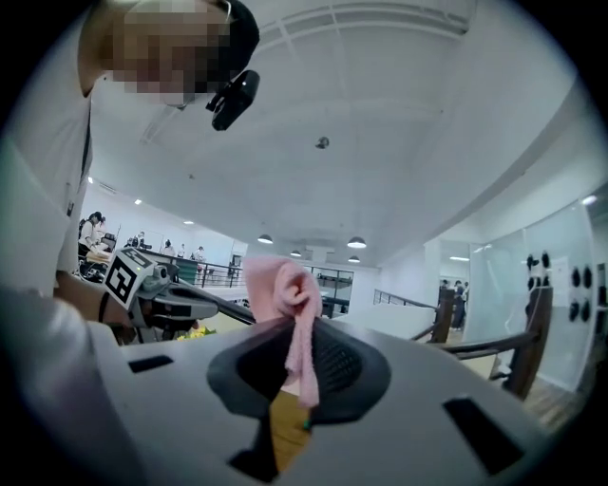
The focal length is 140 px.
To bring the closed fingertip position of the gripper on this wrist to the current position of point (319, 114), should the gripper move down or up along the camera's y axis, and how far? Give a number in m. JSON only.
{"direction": "up", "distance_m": 2.157}

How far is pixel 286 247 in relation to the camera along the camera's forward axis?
22.533 feet

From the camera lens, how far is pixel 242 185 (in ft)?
12.277

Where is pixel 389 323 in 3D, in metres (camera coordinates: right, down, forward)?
(1.147, 1.052, 1.635)

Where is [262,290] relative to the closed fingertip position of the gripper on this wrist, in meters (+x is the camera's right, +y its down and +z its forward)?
(-0.027, -0.017, 0.003)

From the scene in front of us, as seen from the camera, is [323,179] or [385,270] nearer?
[323,179]

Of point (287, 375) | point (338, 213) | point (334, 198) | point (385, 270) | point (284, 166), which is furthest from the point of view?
point (385, 270)

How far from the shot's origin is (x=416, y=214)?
2.452 metres

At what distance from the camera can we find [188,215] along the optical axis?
357.0 cm

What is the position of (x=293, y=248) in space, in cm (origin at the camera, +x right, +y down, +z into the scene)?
(-58.8, 12.9, 693.5)

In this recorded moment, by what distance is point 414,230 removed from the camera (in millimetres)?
2587

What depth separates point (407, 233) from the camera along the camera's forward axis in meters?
2.971

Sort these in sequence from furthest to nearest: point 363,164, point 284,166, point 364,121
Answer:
point 284,166, point 363,164, point 364,121

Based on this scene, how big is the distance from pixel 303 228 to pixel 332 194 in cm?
215.0

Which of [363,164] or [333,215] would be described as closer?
[363,164]

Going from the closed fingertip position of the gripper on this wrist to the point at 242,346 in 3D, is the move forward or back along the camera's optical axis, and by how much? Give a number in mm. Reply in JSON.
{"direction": "back", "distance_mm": 50}

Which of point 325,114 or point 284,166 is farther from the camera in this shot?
point 284,166

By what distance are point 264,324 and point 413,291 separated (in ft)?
13.168

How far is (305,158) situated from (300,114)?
936 mm

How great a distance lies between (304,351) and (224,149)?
12.515 ft

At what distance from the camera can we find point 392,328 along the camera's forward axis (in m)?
1.593

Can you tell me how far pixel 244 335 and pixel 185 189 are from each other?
4925mm

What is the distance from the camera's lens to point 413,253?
10.420 feet

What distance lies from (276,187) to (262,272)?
398.1 cm

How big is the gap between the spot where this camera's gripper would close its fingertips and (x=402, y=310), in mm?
2246

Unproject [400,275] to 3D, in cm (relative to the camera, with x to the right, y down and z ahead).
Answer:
(292.7, 92.8, 388.9)

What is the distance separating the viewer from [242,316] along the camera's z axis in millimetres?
660
